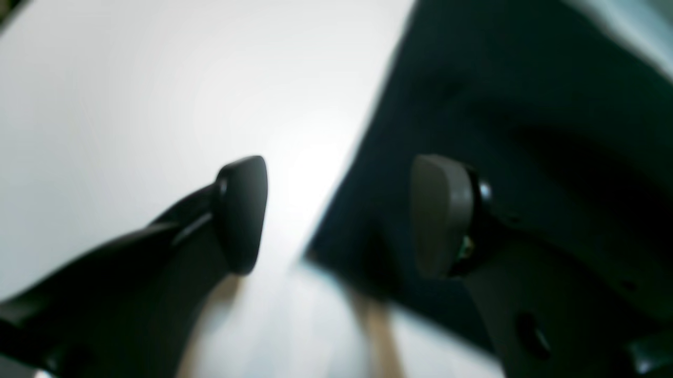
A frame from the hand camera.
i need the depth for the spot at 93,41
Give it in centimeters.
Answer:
I'd estimate 19 centimeters.
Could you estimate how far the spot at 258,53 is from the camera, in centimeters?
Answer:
Around 21 centimeters.
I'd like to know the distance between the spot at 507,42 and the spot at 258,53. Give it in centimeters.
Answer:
It comes to 22 centimeters.
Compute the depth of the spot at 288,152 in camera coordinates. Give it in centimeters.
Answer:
Close to 18 centimeters.
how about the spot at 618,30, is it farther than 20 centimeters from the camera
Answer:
yes
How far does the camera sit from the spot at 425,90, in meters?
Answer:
It's 0.22 meters away.
